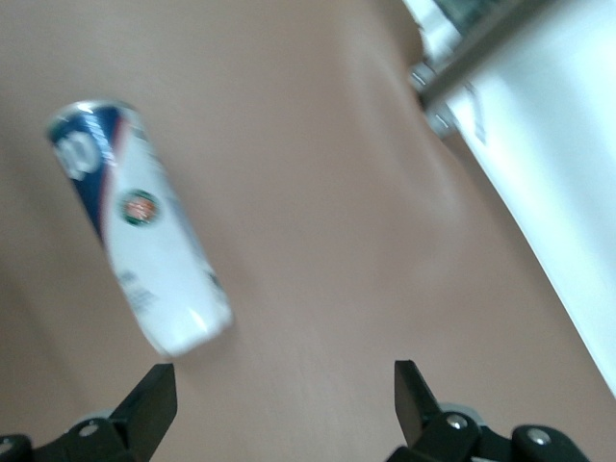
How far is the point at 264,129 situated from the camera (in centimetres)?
38.6

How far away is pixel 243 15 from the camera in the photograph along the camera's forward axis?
0.395 m

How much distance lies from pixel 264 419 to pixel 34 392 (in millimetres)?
201

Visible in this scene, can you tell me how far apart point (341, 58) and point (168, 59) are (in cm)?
18.3

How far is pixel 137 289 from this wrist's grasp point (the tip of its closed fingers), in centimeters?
17.9

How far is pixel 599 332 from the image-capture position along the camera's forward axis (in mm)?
439

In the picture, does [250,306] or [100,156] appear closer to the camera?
[100,156]

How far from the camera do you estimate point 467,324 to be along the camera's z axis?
41.3 centimetres

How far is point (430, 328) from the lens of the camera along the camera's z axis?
40.4 centimetres

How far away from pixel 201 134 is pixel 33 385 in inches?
10.58

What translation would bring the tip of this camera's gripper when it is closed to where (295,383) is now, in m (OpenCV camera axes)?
(-0.003, 0.089, 0.203)

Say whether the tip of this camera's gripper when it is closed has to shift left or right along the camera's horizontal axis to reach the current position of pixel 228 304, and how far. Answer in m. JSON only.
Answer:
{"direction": "left", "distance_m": 0.068}

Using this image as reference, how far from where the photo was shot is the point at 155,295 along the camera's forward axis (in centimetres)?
29.3

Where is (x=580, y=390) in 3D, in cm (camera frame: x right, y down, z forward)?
(31.9, 18.6, 43.5)

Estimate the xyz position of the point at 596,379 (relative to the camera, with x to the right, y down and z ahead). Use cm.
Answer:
(34.1, 17.6, 44.1)

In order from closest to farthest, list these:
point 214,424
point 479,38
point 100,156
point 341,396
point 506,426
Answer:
point 100,156
point 479,38
point 214,424
point 341,396
point 506,426

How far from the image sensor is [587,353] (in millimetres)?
442

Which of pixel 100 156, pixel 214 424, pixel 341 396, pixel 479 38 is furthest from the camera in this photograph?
pixel 341 396

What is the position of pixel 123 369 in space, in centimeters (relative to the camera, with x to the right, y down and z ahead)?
(-16.9, 12.3, 33.4)

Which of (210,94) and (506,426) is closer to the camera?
(210,94)

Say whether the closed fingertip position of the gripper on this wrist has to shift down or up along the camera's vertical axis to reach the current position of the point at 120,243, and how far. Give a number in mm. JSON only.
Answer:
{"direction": "up", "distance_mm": 51}

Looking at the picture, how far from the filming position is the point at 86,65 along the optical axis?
353mm

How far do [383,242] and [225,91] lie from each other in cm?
22.8

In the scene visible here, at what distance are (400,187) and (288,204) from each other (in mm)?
129

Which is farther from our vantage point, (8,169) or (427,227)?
(427,227)

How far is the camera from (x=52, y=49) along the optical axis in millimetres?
348

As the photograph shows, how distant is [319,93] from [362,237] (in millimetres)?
163
